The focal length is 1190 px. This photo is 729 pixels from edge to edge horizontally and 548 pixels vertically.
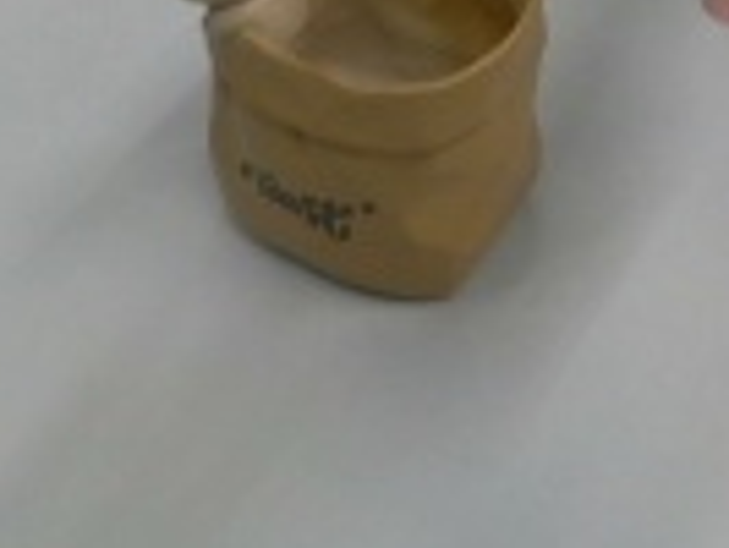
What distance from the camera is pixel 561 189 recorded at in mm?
327

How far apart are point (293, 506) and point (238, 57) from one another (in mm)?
102

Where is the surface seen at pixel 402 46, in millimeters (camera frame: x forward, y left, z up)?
(310, -10, 60)

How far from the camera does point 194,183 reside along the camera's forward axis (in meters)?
0.34

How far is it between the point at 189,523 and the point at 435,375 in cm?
6.8

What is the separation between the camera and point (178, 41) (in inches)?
14.75

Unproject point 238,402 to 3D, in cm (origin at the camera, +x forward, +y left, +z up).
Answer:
(29.3, 3.1, -3.1)

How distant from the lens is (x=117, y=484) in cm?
28.2

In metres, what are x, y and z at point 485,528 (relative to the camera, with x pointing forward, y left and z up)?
(0.270, -0.027, -0.056)

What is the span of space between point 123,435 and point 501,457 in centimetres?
9.0

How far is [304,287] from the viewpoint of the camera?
312 mm

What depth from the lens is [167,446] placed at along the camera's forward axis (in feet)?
0.94

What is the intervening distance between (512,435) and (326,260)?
2.46 inches

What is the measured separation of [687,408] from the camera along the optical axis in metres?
0.28

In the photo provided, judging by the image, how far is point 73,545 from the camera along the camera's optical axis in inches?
10.76

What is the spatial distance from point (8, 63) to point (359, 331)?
0.15 m

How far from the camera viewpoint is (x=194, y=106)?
0.36 metres
